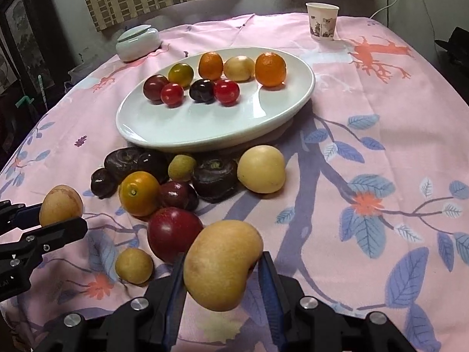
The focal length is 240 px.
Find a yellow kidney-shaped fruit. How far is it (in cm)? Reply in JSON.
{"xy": [227, 249], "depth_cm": 9.4}
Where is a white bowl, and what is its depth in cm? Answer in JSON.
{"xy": [191, 126], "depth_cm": 26.0}
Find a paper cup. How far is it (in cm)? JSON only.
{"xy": [323, 15], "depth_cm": 33.8}
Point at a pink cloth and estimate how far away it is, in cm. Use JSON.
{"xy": [397, 213], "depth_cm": 14.6}
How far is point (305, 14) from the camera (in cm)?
53.4
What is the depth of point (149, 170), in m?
0.209
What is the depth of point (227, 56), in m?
0.335
